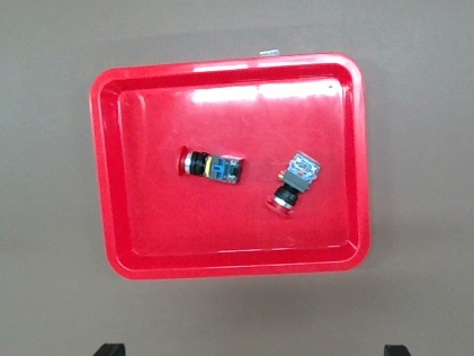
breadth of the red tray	328 millimeters
